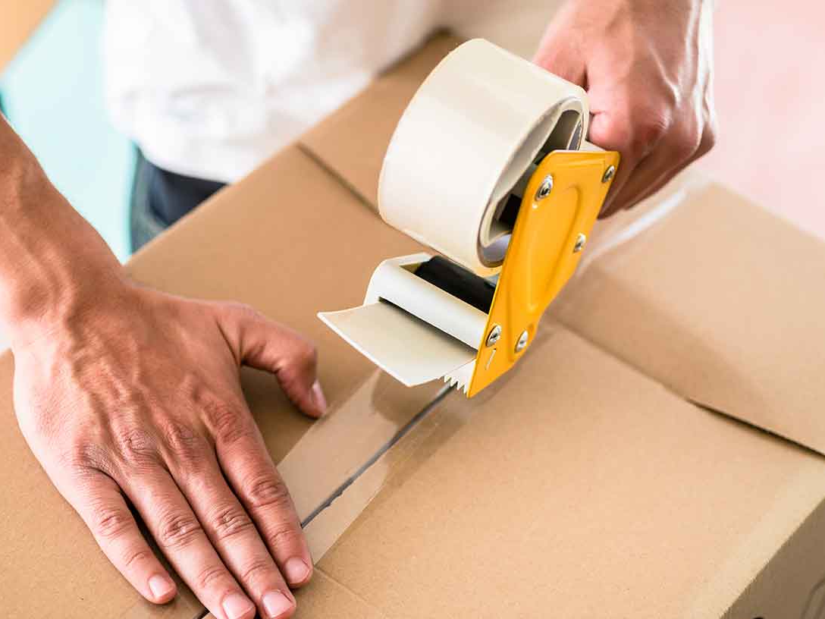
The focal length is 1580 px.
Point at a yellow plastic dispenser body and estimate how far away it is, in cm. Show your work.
Pixel: (542, 254)
Endpoints: (470, 396), (588, 152)
Apparent span = √((588 − 470)² + (396 − 152)²) = 271 px
True span ≈ 12.8 cm
Depth = focal length × true span ÷ apparent span = 1580 × 12.8 ÷ 271 = 74.6 cm
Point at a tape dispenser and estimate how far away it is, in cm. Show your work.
Pixel: (478, 219)
Endpoints: (421, 382), (531, 64)
Apparent span = √((531 − 421)² + (382 − 64)²) = 336 px
True span ≈ 15.1 cm
Depth = focal length × true span ÷ apparent span = 1580 × 15.1 ÷ 336 = 71.0 cm
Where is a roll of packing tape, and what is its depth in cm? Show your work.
Pixel: (474, 149)
Endpoints: (417, 238), (529, 63)
Apparent span = √((529 − 417)² + (238 − 63)²) = 208 px
True span ≈ 9.0 cm
Depth = focal length × true span ÷ apparent span = 1580 × 9.0 ÷ 208 = 68.4 cm
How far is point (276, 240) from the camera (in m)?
0.84
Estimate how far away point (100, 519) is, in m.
0.70
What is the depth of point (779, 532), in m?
0.75
